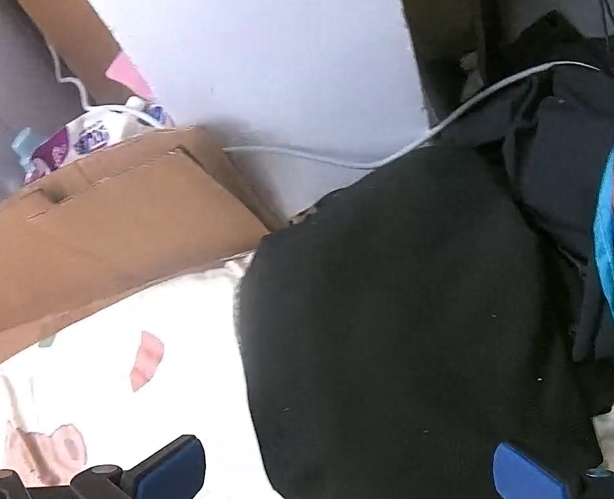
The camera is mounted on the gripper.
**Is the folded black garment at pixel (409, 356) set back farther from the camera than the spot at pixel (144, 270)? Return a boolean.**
false

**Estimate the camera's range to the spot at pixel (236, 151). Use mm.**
about 493 mm

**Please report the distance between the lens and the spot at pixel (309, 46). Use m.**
about 0.412 m

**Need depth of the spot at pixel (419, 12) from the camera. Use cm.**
about 62.5 cm

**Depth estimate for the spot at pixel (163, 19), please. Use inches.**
about 14.6 in

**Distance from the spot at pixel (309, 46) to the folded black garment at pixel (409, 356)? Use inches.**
about 11.0 in

